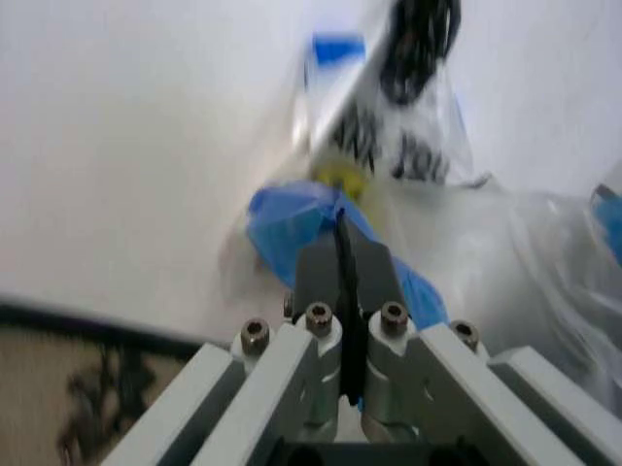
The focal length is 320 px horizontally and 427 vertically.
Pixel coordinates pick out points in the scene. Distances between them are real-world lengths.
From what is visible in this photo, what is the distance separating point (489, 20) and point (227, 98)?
0.364 metres

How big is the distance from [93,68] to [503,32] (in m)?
0.535

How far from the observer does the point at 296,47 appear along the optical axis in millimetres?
399

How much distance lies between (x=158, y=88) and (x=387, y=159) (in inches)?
12.20

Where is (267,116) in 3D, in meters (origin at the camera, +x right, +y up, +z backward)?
(-0.056, 0.120, -0.431)

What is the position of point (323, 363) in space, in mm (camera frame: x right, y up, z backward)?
(4, -26, -84)

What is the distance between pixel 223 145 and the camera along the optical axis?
437mm

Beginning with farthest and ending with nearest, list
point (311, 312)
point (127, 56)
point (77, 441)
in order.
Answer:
point (77, 441), point (127, 56), point (311, 312)

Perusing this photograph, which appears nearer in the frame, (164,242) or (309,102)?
(309,102)

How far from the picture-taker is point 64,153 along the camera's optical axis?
1.320ft

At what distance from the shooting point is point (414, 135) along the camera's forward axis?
0.440m

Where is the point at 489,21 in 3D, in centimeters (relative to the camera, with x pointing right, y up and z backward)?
(24.7, 21.7, -43.0)

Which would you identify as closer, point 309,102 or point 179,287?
point 309,102

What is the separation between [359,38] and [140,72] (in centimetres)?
26.5

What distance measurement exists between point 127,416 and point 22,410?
0.448 ft

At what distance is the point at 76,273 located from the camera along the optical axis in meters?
0.485

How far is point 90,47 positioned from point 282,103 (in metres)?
0.226

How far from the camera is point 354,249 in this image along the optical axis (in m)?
0.117

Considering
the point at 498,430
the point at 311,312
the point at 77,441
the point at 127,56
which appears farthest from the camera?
the point at 77,441

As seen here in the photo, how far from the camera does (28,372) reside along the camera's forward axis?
0.487 meters

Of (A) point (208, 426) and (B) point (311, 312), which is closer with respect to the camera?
(A) point (208, 426)

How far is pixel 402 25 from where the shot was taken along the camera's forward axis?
0.380m

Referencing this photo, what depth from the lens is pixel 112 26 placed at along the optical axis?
35.2cm
